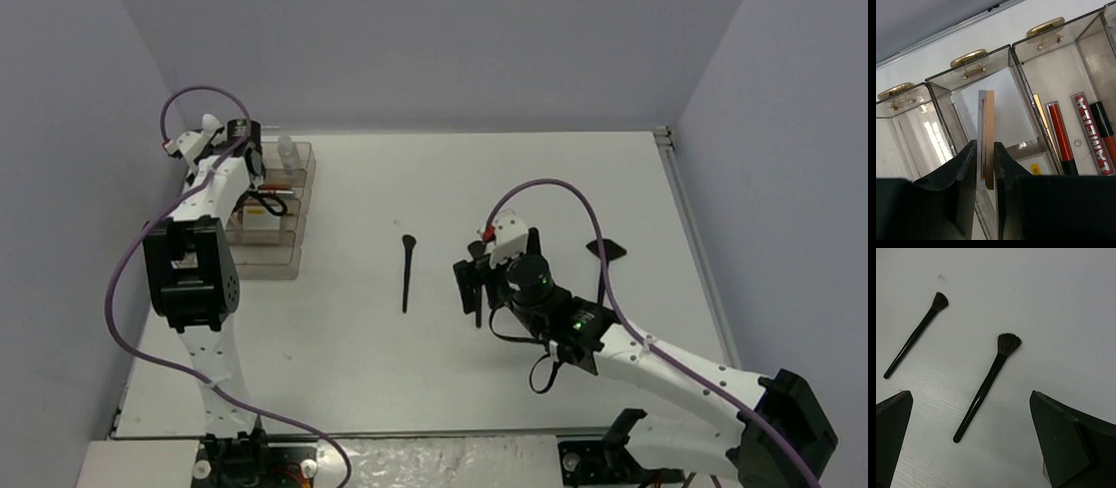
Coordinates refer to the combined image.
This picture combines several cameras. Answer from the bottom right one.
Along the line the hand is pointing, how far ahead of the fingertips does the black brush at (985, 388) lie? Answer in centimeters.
About 8.9 cm
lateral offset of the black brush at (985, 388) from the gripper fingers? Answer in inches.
Right: 0.9 in
